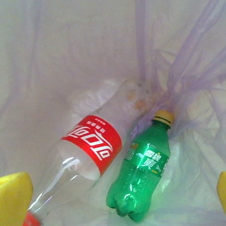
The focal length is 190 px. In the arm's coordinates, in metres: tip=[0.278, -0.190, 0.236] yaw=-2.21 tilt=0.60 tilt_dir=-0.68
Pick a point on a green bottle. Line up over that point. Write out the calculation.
Green bottle: at (142, 174)
Where the gripper would land: (120, 152)
Error right in the picture ≈ 0.029 m
Error up in the picture ≈ -0.027 m
Picture right, in the arm's axes = (cos(yaw), sin(yaw)) = (cos(-2.21), sin(-2.21)) = (-0.597, -0.803)
Picture up, in the arm's axes = (-sin(yaw), cos(yaw)) = (0.803, -0.597)
Move = error right × picture right + error up × picture up = 0.029 × (-0.597, -0.803) + (-0.027) × (0.803, -0.597) = (-0.039, -0.007) m
New position = tip + move = (0.278, -0.190) + (-0.039, -0.007) = (0.239, -0.197) m
Length of the move = √((-0.039)² + (-0.007)²) = 0.040 m
Lined up before moving (within 0.02 m)? 0.040 ≥ 0.02, so no
